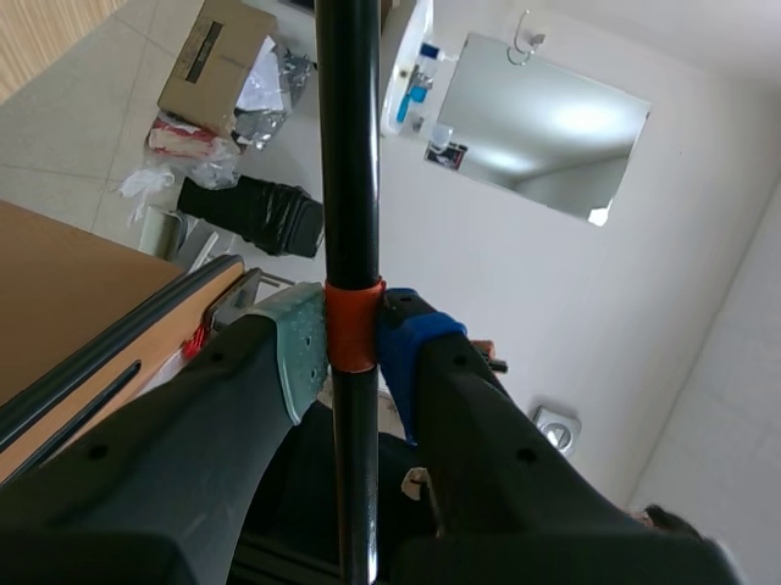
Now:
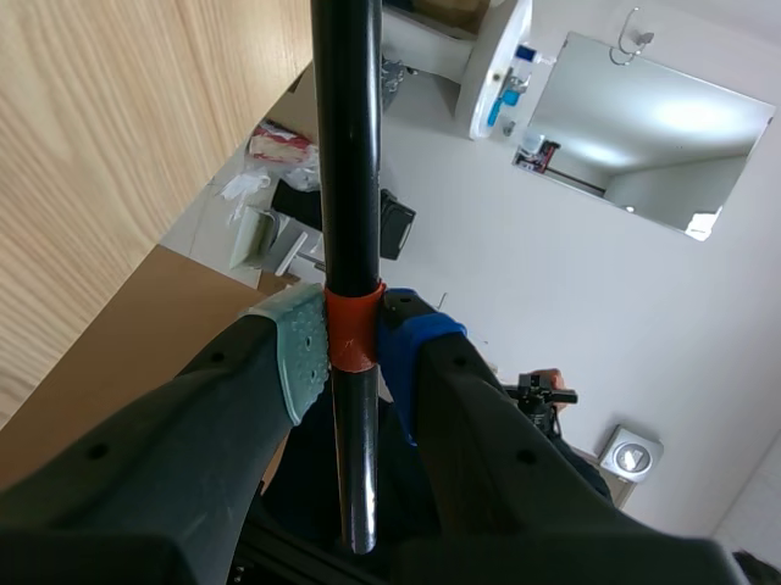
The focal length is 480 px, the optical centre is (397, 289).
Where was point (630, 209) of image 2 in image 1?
[535, 199]
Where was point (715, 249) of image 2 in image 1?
[613, 234]
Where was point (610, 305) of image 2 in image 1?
[524, 292]
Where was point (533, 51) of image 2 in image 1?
[437, 49]
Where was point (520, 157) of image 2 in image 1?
[431, 153]
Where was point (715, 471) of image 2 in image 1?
[627, 441]
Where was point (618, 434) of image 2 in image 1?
[540, 415]
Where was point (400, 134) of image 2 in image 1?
[311, 132]
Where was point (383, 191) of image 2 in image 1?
[299, 188]
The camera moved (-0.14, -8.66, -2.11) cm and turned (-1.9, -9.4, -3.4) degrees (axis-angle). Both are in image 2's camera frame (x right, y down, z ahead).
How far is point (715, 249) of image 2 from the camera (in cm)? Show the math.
Match in image 1: (613, 234)
Lens distortion: small
Corrected for the turn = (613, 234) rotated by (1.9, 9.4, 3.4) degrees = (721, 228)
Parallax in y = 228 - 249 = -21 px
Pixels from centre = 228 - 289 = -61 px
Depth = (focal length * move down - pixels from centre * move ahead) / parallax = (480 * (-8.66) - (-61) * (-2.11)) / (-21) = (-4156.8 - 128.71) / (-21) = -4285.51 / (-21) = 204.1 cm
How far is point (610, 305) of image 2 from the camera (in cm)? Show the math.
Match in image 1: (524, 292)
Lens distortion: small
Corrected for the turn = (524, 292) rotated by (1.9, 9.4, 3.4) degrees = (613, 286)
Parallax in y = 286 - 305 = -19 px
Pixels from centre = 286 - 289 = -3 px
Depth = (focal length * move down - pixels from centre * move ahead) / parallax = (480 * (-8.66) - (-3) * (-2.11)) / (-19) = (-4156.8 - 6.33) / (-19) = -4163.13 / (-19) = 219.1 cm
